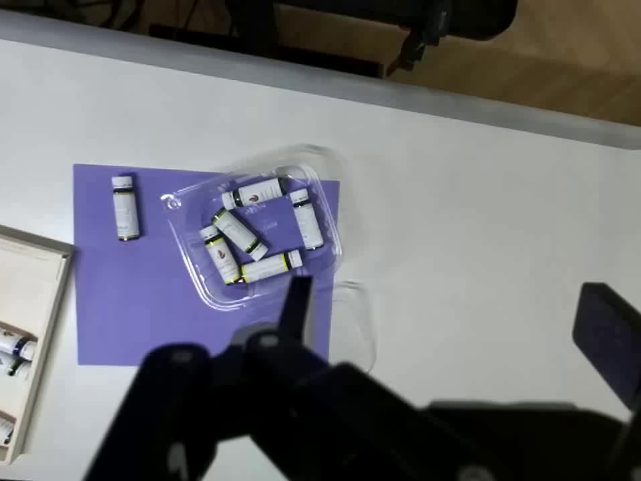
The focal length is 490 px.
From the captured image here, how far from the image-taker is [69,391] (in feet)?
2.18

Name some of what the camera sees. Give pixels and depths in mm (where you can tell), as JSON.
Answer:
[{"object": "white table", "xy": [494, 200], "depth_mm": 659}, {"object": "purple mat", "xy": [126, 301], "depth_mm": 650}, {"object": "transparent bowl", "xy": [280, 223]}, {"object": "pale wooden tray", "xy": [45, 301], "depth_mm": 637}]

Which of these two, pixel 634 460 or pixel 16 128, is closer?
pixel 634 460

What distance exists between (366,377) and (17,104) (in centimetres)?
65.9

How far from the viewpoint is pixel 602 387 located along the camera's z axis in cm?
70.9

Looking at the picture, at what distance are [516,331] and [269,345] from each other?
0.66 meters

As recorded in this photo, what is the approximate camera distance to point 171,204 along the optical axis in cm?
63.5

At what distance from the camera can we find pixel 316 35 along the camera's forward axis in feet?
4.67

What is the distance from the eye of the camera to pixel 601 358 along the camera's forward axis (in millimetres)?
139

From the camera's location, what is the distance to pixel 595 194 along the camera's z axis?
66.6cm

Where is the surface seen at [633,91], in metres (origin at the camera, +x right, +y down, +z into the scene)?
(0.991, -0.472, 1.489)

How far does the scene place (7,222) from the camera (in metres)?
0.63

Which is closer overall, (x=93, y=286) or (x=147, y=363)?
(x=147, y=363)

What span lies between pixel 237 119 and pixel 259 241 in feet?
0.51

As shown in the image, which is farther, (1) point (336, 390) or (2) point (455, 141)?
(2) point (455, 141)

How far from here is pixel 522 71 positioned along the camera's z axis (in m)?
1.47

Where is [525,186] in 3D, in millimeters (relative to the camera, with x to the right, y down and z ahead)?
(284, -74, 658)

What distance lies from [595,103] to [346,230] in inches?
49.21
